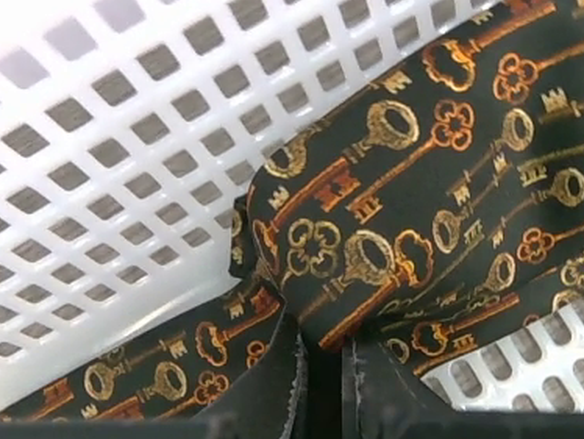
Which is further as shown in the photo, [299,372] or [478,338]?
[478,338]

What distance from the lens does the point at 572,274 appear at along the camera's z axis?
15.1cm

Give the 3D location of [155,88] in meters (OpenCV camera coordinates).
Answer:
(-0.028, -0.027, 0.130)

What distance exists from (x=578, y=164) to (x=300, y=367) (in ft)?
0.27

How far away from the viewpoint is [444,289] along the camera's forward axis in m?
0.13

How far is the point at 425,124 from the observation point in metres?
0.13

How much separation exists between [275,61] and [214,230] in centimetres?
5.6

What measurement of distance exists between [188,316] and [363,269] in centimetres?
7.1

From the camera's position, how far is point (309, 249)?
0.13 m

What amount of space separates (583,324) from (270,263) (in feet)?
0.29

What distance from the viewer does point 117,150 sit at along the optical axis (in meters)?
0.14

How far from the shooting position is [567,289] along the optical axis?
15.2cm

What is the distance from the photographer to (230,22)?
0.410ft

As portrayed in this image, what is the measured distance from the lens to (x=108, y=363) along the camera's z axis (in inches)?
7.16

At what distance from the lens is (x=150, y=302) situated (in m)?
0.18

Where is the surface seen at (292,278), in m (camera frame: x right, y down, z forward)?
(0.000, 0.013, 0.129)

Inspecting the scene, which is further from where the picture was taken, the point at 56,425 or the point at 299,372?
the point at 299,372

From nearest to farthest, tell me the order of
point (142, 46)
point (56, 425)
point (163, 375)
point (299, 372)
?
point (56, 425)
point (299, 372)
point (142, 46)
point (163, 375)

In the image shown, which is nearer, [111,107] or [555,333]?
[111,107]

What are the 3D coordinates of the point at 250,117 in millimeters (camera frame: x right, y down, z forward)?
(-9, -24, 147)

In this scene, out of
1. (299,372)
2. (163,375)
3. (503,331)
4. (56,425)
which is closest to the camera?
(56,425)

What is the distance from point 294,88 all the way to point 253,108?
1.1 cm

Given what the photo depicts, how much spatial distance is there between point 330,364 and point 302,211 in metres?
0.03
